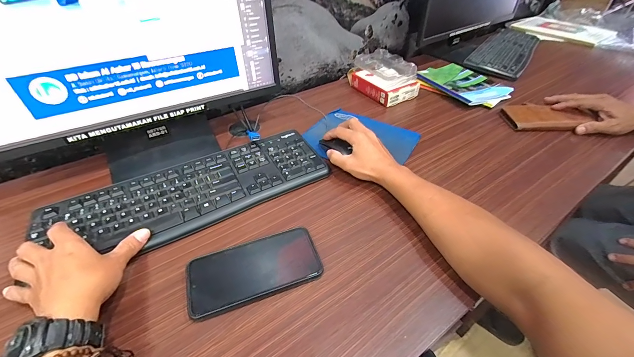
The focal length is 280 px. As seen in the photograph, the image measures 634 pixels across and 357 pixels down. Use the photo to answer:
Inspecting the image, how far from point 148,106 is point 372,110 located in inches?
19.12

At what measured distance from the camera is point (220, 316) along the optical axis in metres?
0.324

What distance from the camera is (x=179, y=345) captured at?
1.000ft

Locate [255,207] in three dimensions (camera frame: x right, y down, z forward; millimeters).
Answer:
(-95, 45, 442)

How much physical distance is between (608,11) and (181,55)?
1872mm

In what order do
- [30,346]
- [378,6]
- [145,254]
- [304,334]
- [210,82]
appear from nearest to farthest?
[30,346], [304,334], [145,254], [210,82], [378,6]

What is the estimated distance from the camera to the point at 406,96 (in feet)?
2.284

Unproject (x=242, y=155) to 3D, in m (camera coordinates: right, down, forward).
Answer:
(-0.136, -0.041, 0.515)

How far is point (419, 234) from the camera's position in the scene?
40.3 cm

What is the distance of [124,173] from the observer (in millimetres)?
505

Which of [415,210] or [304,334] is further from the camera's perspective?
[415,210]

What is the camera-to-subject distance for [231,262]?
36.4cm

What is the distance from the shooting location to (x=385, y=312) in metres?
0.326

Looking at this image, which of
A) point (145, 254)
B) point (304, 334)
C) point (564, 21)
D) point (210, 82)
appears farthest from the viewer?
point (564, 21)

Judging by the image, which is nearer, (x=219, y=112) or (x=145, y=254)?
(x=145, y=254)

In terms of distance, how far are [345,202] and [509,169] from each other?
1.010 feet

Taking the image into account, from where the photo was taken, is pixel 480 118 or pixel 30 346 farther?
pixel 480 118

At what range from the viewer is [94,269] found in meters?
0.300

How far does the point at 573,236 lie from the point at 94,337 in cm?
92.1

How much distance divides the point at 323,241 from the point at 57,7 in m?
0.462

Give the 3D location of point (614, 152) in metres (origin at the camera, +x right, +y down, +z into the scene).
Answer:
(0.656, -0.056, 0.619)

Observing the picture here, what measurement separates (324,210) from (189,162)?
0.856 feet

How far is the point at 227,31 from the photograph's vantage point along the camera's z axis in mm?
486
